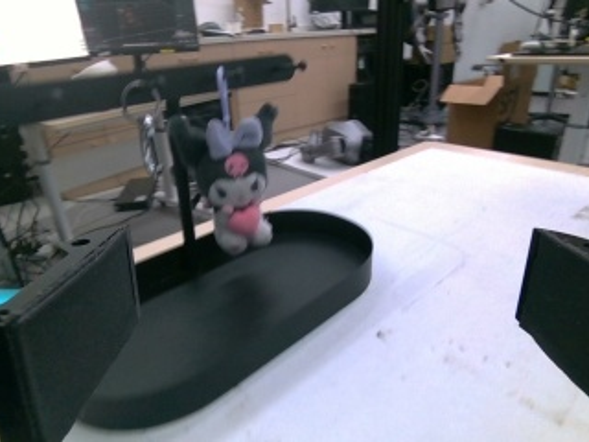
I'm wondering how far the surface at (396,395) is from the surface at (297,113). Measure in mm. Digits only. -> 3227
Depth reading at the surface at (525,203) (mm)? Digits only. -> 515
At what distance from the camera does the surface at (295,113) appear (mm)? Digits only. -> 3304
